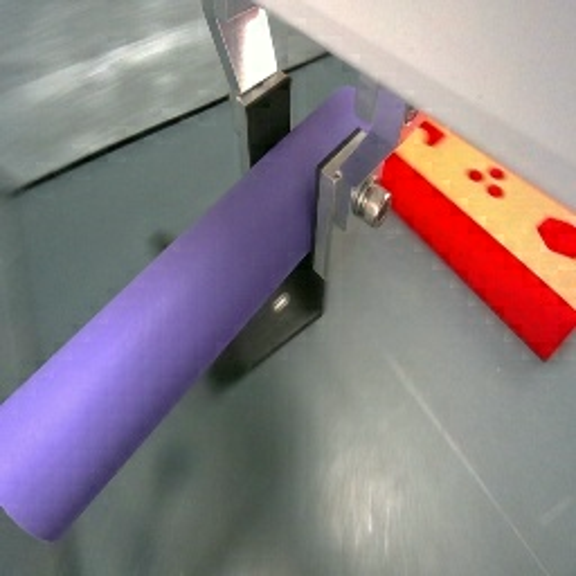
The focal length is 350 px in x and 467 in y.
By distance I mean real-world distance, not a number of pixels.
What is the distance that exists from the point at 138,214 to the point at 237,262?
29.1 centimetres

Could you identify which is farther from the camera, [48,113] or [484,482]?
[48,113]

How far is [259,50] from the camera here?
0.461 feet

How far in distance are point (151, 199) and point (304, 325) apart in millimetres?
210

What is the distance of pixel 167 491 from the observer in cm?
24.3

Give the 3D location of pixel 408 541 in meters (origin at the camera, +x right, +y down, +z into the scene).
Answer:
(0.082, 0.123, 0.225)

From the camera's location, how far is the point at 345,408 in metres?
0.269

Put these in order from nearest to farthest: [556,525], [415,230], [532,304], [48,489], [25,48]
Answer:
1. [48,489]
2. [556,525]
3. [532,304]
4. [415,230]
5. [25,48]

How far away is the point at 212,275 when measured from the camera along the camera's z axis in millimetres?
122

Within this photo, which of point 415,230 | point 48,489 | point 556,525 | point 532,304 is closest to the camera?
point 48,489

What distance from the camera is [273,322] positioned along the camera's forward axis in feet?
0.980

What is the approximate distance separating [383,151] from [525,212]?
239mm

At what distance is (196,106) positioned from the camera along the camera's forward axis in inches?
18.05

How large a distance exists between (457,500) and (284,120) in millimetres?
217

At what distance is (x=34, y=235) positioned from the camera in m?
0.365

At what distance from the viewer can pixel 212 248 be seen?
124 millimetres

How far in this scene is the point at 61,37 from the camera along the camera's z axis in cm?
40.6

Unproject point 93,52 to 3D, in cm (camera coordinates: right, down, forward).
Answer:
(-22.6, -21.2, 41.7)

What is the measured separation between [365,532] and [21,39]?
0.508 metres

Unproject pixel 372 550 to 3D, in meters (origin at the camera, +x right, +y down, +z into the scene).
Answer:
(0.058, 0.126, 0.223)

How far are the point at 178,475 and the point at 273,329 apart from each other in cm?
11.0

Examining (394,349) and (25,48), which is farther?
(25,48)

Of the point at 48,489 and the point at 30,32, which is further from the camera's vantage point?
the point at 30,32
